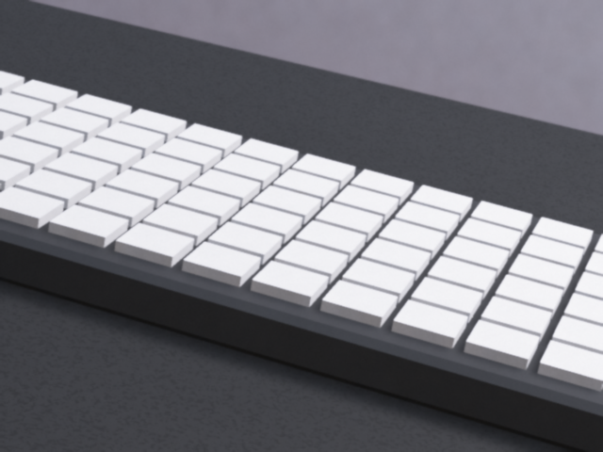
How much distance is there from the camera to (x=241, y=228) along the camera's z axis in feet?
1.631

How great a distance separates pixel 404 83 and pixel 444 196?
2.348 m

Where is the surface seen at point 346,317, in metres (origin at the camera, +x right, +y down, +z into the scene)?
(0.011, 0.023, 0.459)

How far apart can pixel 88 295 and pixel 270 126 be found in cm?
19.2

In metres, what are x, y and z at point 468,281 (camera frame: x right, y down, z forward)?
(0.045, 0.015, 0.491)

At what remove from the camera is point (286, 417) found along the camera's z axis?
0.432m

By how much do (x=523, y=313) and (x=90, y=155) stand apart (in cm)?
13.9

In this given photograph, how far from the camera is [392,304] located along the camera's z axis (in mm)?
466

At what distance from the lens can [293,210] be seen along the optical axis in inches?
20.40

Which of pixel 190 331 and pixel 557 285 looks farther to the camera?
pixel 557 285

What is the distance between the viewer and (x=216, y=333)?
46.1 cm

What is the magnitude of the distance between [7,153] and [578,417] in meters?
0.185

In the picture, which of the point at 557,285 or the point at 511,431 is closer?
the point at 511,431

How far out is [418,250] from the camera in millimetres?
510

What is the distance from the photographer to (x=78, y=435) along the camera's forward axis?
1.328 ft

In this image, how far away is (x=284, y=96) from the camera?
2.251 feet

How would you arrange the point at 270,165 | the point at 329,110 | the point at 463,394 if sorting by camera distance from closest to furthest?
1. the point at 463,394
2. the point at 270,165
3. the point at 329,110

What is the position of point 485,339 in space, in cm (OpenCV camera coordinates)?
(4.6, 2.8, 45.5)

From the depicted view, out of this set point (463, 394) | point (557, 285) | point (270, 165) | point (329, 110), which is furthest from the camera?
point (329, 110)

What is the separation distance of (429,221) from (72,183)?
0.344 ft

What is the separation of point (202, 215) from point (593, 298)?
0.110 metres

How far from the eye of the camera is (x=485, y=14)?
2.788m
